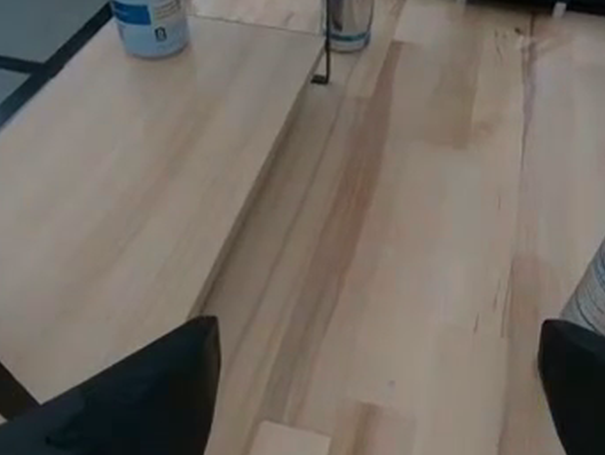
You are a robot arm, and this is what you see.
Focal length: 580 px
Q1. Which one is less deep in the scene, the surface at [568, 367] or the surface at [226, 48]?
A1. surface at [568, 367]

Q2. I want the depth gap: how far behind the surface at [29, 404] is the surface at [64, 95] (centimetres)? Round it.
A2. 27

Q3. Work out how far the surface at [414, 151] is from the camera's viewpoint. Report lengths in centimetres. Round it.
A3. 49

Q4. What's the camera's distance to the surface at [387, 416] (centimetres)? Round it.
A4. 33

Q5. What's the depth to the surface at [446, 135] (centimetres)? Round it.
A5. 50

